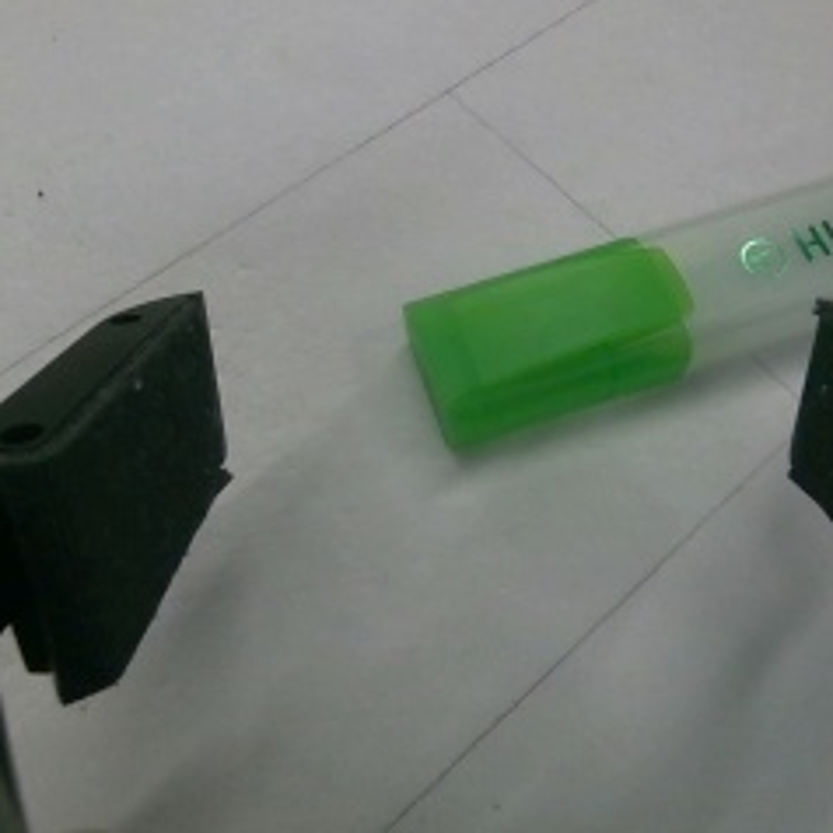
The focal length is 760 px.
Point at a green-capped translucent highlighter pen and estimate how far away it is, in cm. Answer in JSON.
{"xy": [589, 327], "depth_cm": 11.5}
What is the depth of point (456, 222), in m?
0.14
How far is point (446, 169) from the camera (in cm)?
14.5
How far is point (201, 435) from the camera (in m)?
0.10
